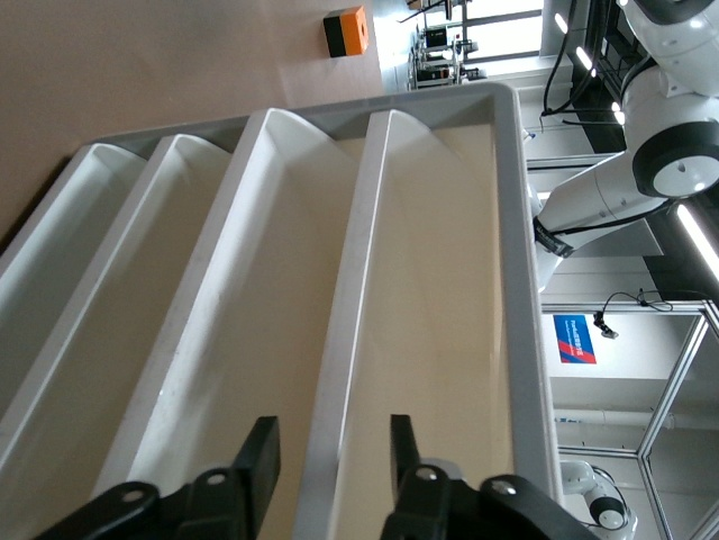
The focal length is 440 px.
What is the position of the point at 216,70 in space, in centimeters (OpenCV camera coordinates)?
(-16.0, -22.2, 47.1)

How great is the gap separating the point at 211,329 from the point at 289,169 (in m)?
0.114

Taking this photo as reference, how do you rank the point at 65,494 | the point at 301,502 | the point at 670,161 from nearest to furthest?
the point at 301,502, the point at 65,494, the point at 670,161

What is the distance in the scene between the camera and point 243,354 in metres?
0.200

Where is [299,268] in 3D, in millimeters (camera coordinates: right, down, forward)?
(-35, -4, 242)

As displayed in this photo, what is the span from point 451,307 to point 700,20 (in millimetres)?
426

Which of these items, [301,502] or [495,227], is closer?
[301,502]

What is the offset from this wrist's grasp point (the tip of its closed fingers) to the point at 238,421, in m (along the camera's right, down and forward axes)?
(-0.044, 0.002, 0.025)

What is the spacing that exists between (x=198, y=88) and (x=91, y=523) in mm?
434

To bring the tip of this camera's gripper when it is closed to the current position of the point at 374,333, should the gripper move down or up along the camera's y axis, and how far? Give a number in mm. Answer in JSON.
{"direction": "up", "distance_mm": 37}

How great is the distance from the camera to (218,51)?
0.477m

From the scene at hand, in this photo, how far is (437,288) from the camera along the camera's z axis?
0.241m

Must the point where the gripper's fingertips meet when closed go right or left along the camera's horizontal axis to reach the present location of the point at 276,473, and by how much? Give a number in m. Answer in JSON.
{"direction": "left", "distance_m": 0.021}

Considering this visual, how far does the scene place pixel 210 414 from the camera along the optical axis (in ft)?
0.593

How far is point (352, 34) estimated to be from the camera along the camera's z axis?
2.717ft

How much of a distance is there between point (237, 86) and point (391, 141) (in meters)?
0.356

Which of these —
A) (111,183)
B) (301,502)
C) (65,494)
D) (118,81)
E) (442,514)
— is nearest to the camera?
(442,514)

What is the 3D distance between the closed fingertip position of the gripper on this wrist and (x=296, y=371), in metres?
0.063

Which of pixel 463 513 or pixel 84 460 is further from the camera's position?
pixel 84 460

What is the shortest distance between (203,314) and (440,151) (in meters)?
0.149

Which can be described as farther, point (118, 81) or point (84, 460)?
point (118, 81)

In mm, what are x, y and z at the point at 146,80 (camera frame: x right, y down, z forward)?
(-184, -165, 367)

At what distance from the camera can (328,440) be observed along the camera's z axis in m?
0.145

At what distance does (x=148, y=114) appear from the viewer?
0.369 m

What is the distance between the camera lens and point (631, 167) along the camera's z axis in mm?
555

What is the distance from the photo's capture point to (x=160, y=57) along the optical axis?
38.5 cm

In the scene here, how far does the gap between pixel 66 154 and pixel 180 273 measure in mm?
126
